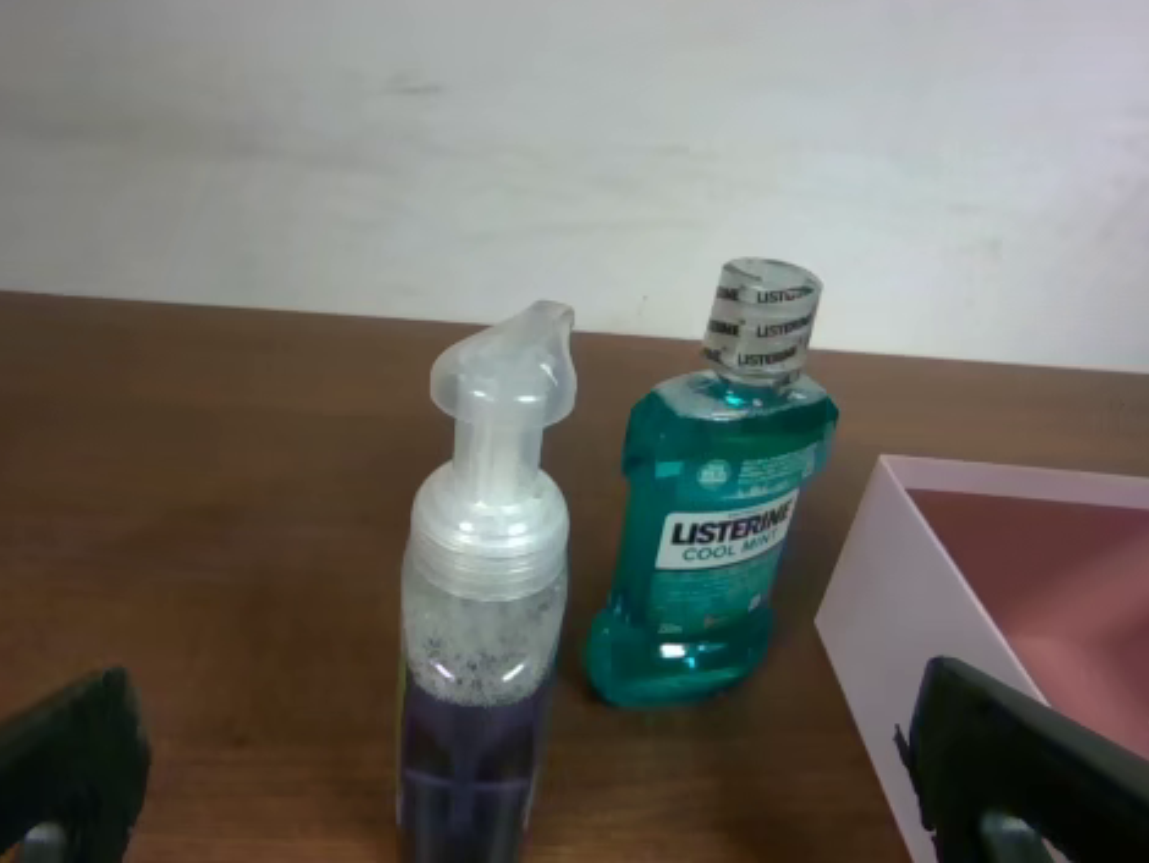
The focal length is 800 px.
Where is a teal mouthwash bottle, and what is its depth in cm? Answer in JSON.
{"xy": [732, 424], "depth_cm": 24.7}
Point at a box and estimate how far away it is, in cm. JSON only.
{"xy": [1115, 590], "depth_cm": 35.2}
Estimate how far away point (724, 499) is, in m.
0.26
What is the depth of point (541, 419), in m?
0.19
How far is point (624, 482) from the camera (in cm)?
45.2
